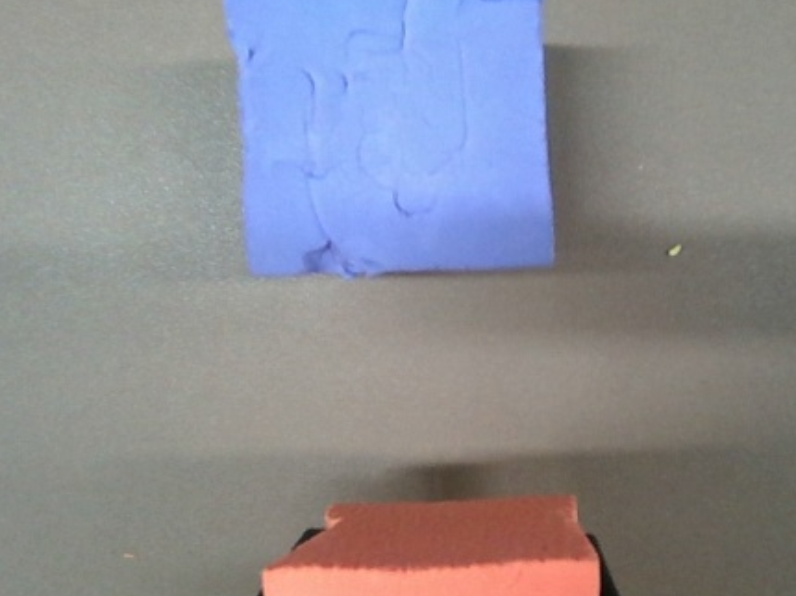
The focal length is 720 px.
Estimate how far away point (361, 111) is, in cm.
13.9
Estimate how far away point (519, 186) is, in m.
0.140
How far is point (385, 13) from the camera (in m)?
0.136
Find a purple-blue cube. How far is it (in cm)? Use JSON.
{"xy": [391, 93], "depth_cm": 13.8}
